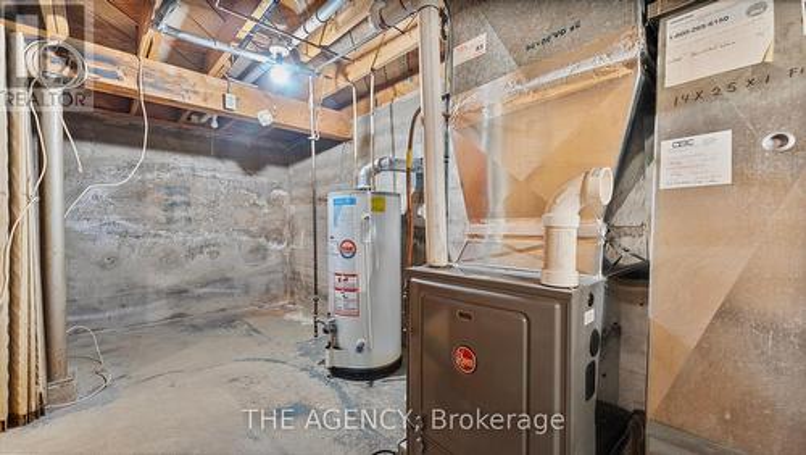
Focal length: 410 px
Input: Less than 2 metres between the lens and the water heater? Answer in JSON.
Output: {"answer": false}
Input: Less than 6 metres between the lens and the vertical pipe seen at <54, 237>? Answer in JSON.
Output: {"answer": true}
Input: Less than 3.8 metres between the lens and the spot at <65, 63>? Answer in JSON.
Output: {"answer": true}
Input: Less than 0.6 metres between the lens and the spot at <797, 34>? Answer in JSON.
Output: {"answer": false}
Input: Less than 3 metres between the lens and the spot at <800, 171>? Answer in JSON.
Output: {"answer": true}
